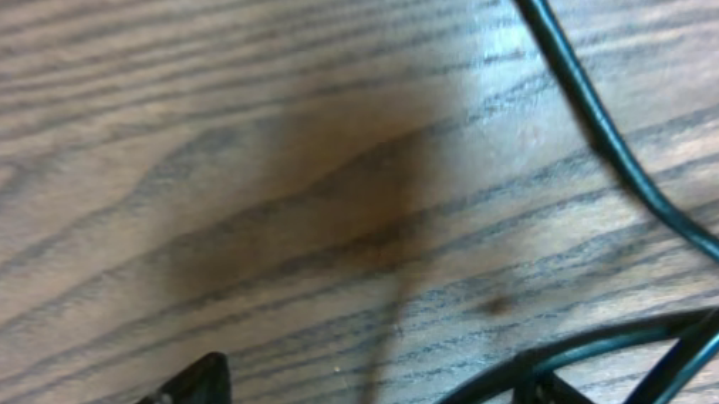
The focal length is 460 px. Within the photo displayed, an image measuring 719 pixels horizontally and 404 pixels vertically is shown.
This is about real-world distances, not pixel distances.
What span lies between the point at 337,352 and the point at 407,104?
63mm

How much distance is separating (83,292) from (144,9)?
0.071m

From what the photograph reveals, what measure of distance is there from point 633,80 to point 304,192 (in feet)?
0.250

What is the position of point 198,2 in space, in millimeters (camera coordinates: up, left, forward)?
(44, 35, 104)

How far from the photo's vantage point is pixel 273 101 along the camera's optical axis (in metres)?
0.106

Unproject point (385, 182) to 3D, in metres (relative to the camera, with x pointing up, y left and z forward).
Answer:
(0.004, -0.006, 0.107)

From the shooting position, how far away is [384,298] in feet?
0.366

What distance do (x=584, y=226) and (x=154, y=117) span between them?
0.337 feet

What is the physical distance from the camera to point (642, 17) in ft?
0.311

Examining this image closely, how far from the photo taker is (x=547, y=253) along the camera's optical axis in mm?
106

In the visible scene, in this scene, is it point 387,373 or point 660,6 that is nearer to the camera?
point 660,6

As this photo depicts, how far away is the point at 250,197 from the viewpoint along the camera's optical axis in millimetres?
110

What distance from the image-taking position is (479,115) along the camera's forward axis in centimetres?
10.2

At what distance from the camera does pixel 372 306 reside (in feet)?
0.368

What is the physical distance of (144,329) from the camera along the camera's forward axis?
0.394ft

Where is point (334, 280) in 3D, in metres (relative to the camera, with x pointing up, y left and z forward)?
(-0.019, 0.006, 0.112)

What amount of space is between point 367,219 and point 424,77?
34 millimetres

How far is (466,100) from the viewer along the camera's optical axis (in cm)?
10.1

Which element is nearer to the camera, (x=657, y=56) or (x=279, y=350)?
(x=657, y=56)

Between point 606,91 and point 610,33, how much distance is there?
1.2 centimetres
